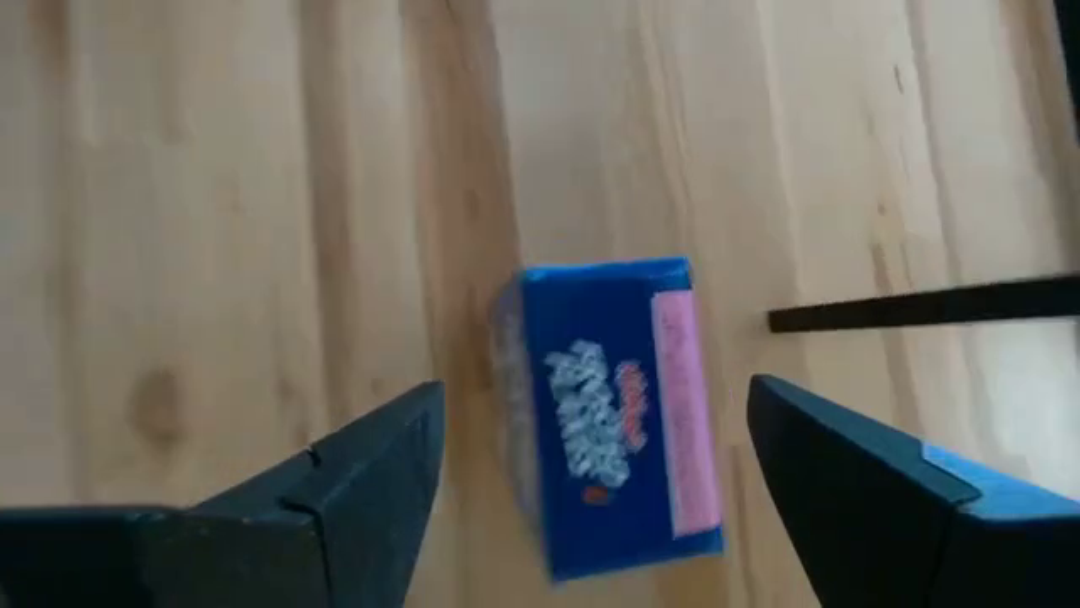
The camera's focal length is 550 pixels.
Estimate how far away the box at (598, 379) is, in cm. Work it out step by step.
True size ≈ 6.7 cm
Opposite edges: (585, 268), (622, 566)
Size in pixels = sqrt((622 - 585)^2 + (566 - 268)^2) = 300 px
Distance = focal length * true size / size in pixels = 550 * 6.7 / 300 = 12.3 cm
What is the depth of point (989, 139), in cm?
29.2
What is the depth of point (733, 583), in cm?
24.8
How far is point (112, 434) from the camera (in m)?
0.216
